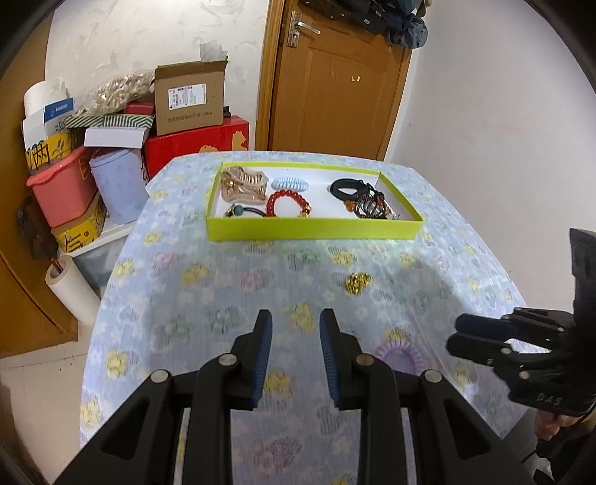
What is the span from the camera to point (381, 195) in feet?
1.050

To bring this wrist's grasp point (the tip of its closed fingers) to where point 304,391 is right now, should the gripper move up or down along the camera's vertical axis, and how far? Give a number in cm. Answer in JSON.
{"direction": "down", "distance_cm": 6.5}

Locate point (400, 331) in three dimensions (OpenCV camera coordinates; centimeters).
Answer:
(10.1, 7.1, 19.3)

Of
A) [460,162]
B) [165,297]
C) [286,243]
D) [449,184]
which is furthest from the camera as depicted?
[449,184]

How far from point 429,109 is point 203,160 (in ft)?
4.515

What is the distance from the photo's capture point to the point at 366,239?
28.3cm

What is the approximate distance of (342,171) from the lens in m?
0.369

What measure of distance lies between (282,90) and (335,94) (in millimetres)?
295

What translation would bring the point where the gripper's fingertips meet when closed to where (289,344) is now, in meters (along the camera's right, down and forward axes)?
(-0.004, 0.036, 0.045)

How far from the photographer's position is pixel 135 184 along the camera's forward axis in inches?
23.07

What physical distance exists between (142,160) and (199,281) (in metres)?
0.670

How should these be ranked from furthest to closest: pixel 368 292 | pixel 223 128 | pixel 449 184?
pixel 449 184, pixel 223 128, pixel 368 292

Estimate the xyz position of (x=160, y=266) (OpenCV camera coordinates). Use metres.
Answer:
(-0.142, 0.011, 0.212)

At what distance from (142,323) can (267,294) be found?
12.0cm

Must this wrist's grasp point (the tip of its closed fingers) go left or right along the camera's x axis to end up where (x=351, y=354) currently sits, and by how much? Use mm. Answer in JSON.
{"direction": "right", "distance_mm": 22}

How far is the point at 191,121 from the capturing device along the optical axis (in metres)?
0.630

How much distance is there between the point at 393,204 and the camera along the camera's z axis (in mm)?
347

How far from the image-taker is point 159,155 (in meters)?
0.635

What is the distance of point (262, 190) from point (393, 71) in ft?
4.343

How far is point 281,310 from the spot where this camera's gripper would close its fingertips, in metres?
0.069

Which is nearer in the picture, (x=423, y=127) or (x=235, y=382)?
(x=235, y=382)

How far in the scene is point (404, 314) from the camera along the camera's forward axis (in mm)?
207

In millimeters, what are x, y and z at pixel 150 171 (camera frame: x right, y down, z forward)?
(-511, -298, 653)

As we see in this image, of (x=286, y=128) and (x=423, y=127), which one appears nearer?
(x=286, y=128)

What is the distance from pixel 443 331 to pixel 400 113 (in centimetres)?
150.6

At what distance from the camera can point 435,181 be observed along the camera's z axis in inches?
46.52

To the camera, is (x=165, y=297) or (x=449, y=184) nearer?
(x=165, y=297)
